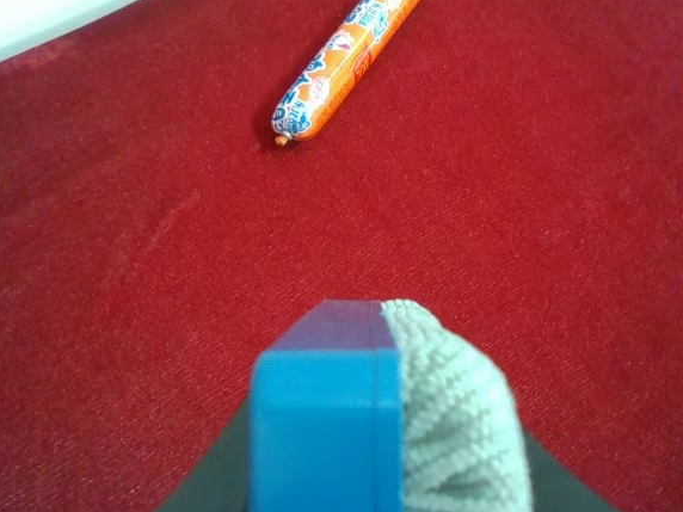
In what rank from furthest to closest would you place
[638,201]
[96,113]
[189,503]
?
[638,201] > [96,113] > [189,503]

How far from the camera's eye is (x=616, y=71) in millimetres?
518

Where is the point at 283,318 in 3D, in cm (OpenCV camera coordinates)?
(-3.1, 3.3, 38.8)

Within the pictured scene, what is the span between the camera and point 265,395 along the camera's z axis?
7.3 cm

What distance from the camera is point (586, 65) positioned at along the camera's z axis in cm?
51.2

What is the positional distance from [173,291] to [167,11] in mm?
177

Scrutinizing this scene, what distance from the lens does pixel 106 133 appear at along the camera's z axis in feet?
1.315

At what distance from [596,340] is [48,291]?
1.002ft

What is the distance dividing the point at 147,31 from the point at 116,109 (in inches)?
2.23

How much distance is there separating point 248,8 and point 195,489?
415 mm

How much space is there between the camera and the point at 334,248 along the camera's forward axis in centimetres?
41.1

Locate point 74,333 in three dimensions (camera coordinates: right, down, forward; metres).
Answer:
(-0.130, 0.038, 0.358)

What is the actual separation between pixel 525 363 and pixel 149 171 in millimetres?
236

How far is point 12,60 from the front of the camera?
0.405 meters

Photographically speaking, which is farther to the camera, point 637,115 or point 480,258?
point 637,115

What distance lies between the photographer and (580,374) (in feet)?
1.386

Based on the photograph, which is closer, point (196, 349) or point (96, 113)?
point (196, 349)

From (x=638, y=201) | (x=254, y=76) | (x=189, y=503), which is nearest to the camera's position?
(x=189, y=503)

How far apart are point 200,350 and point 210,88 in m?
0.157

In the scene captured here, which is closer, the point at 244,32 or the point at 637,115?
the point at 244,32

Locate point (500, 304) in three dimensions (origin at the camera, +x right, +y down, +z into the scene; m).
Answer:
(0.093, 0.029, 0.425)

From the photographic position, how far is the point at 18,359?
34.7 centimetres

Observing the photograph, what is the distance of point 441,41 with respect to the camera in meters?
0.486
